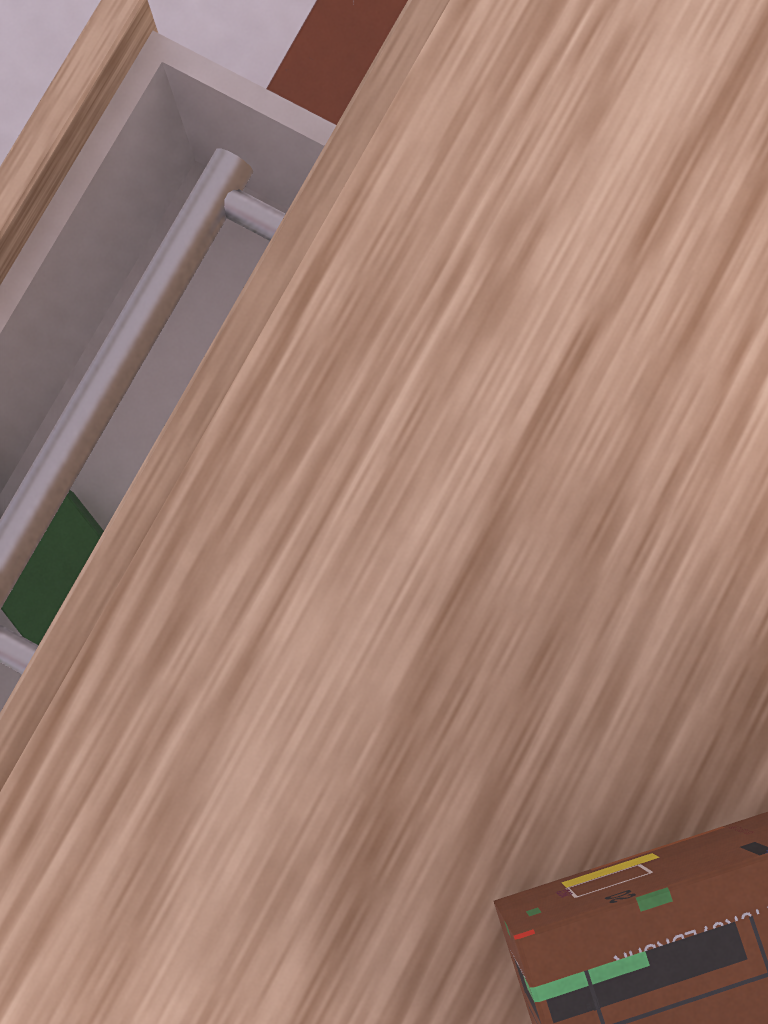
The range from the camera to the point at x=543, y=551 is 264 mm.
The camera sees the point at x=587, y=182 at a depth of 274 mm.
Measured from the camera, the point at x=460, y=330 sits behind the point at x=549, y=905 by 38 mm.
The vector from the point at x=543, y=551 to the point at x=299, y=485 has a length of 49 mm.
